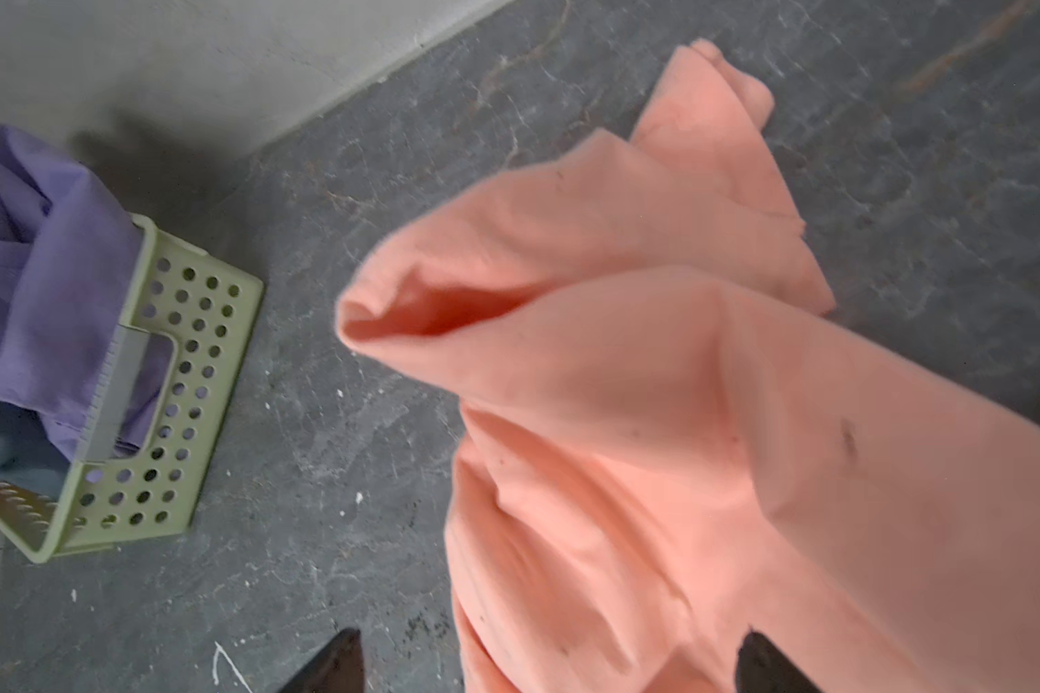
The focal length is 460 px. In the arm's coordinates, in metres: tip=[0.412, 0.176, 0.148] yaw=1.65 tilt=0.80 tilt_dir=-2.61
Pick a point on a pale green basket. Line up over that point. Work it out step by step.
Pale green basket: pixel (204, 372)
Where the gripper would land: (663, 570)
Offset right in the image ≈ -0.330 m
Offset up in the image ≈ 0.119 m
Image right, in the arm's axes = (cos(yaw), sin(yaw)) = (cos(1.65), sin(1.65)) = (-0.079, 0.997)
Image up, in the arm's axes = (-sin(yaw), cos(yaw)) = (-0.997, -0.079)
Move = offset right * image right + offset up * image up = -0.330 * (-0.079, 0.997) + 0.119 * (-0.997, -0.079) = (-0.093, -0.338) m
Goal = tip + move = (0.412, 0.176) + (-0.093, -0.338) = (0.319, -0.162) m
Length of the move = sqrt((-0.093)^2 + (-0.338)^2) = 0.351 m
Lined up before the move (within 0.02 m)? 0.351 >= 0.02, so no
